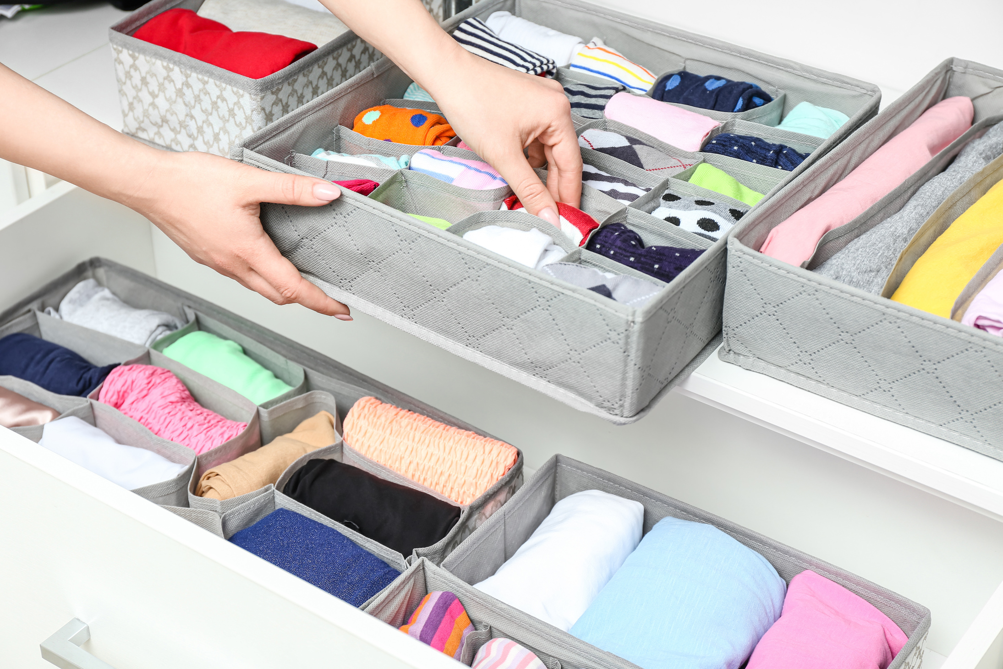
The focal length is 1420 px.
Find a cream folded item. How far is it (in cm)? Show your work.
Location: (570, 556)
Edges: (510, 605), (638, 502)
Size in the image = sqrt((638 - 510)**2 + (605 - 502)**2) = 164 px
Actual size ~ 11.5 cm
Depth = focal length * actual size / size in the image = 1420 * 11.5 / 164 = 99.6 cm
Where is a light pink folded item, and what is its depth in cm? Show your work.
Location: (869, 179)
Edges: (771, 256), (970, 103)
Size in the image = sqrt((970 - 771)**2 + (256 - 103)**2) = 251 px
Actual size ~ 16.9 cm
Depth = focal length * actual size / size in the image = 1420 * 16.9 / 251 = 95.6 cm
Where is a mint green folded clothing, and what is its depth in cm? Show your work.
Location: (227, 365)
Edges: (176, 341), (287, 391)
Size in the image = sqrt((287 - 176)**2 + (391 - 341)**2) = 122 px
Actual size ~ 10.2 cm
Depth = focal length * actual size / size in the image = 1420 * 10.2 / 122 = 118.7 cm
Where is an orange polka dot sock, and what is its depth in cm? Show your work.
Location: (403, 125)
Edges: (355, 119), (455, 134)
Size in the image = sqrt((455 - 355)**2 + (134 - 119)**2) = 101 px
Actual size ~ 7.5 cm
Depth = focal length * actual size / size in the image = 1420 * 7.5 / 101 = 105.4 cm
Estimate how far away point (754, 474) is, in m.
1.12
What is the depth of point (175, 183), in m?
0.95
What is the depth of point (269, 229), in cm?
96.8
